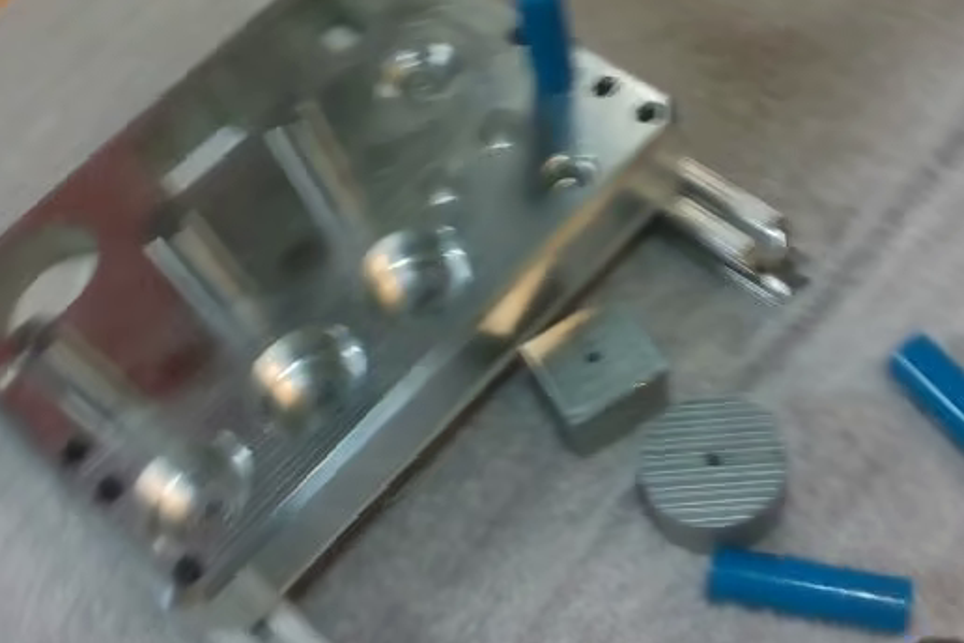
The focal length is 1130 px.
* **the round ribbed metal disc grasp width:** 5 cm
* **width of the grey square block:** 4 cm
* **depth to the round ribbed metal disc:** 38 cm
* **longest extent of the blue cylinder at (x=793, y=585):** 6 cm
